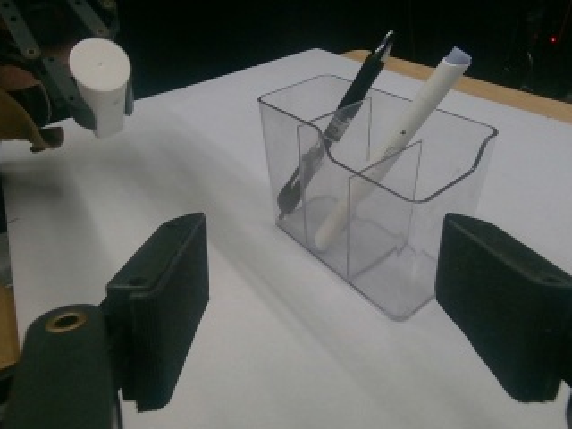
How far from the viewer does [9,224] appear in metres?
0.332

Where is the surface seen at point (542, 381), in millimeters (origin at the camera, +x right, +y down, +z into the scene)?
(47, 31, 72)

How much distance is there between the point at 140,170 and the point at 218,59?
69.2 cm

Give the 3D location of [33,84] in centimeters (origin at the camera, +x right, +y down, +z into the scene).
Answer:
(-20.7, -10.6, 31.3)

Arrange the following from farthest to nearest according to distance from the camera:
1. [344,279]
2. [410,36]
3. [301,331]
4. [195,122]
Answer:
[410,36], [195,122], [344,279], [301,331]

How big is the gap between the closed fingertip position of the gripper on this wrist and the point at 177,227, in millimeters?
41

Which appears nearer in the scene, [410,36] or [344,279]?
[344,279]

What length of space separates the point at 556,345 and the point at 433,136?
0.169m

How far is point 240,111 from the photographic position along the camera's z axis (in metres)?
0.491

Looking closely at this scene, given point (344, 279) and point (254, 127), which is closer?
point (344, 279)

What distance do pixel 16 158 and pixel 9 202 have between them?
98 mm

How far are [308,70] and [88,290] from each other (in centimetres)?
46.4

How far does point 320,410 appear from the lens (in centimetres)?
18.9

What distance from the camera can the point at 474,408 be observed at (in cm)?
18.5

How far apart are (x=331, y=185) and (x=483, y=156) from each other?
76 mm

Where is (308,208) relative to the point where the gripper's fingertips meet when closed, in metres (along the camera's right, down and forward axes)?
(0.007, -0.010, 0.136)

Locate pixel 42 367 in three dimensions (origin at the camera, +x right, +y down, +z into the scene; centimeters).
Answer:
(-3.3, 2.1, 5.1)

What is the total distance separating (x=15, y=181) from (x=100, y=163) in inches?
3.33

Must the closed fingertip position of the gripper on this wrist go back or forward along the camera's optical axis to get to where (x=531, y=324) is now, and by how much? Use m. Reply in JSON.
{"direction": "back", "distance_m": 0.042}

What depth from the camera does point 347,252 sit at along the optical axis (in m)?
0.234

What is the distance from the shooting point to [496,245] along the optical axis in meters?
0.081

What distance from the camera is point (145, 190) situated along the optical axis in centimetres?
36.0

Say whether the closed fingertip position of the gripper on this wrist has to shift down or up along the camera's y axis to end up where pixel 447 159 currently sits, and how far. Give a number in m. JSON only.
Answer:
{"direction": "up", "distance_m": 0.037}

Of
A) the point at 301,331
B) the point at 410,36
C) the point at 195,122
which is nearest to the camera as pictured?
the point at 301,331

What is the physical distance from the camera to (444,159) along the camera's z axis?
0.221 m

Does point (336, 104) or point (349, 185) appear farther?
point (336, 104)

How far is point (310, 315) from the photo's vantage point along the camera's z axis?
0.770 feet
